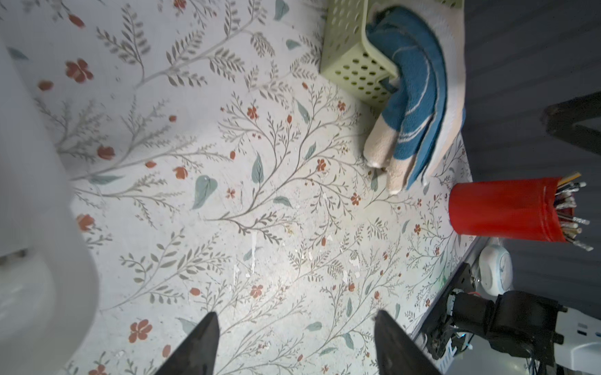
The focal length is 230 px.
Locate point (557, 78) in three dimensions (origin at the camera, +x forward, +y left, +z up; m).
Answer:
(0.453, -0.489, 0.195)

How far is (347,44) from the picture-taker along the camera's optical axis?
10.41 inches

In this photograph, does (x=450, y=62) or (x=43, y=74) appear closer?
(x=43, y=74)

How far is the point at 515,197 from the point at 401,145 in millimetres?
272

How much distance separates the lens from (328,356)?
294 mm

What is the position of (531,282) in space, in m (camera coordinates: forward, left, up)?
(0.620, -0.616, -0.237)

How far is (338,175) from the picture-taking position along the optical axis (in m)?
0.322

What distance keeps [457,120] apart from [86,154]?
385 millimetres

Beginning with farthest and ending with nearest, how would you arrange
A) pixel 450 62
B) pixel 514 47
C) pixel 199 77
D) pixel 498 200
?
1. pixel 514 47
2. pixel 498 200
3. pixel 450 62
4. pixel 199 77

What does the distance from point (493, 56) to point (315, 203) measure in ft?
1.743

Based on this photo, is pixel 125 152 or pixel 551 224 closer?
pixel 125 152

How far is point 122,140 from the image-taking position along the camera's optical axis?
190mm

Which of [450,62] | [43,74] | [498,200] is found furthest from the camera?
[498,200]

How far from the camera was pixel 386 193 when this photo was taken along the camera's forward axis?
1.236 feet

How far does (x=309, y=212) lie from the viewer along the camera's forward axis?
29.1 cm

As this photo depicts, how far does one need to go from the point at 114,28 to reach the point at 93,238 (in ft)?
0.535

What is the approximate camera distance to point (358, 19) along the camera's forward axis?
0.252 metres

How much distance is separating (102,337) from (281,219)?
0.179 m

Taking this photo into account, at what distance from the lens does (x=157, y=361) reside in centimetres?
19.3

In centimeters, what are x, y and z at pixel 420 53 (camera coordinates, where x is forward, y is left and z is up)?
(26.3, -13.4, 14.0)

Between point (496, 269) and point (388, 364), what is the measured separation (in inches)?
23.53

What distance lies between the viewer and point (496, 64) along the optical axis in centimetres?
51.1

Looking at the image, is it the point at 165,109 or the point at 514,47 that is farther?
the point at 514,47
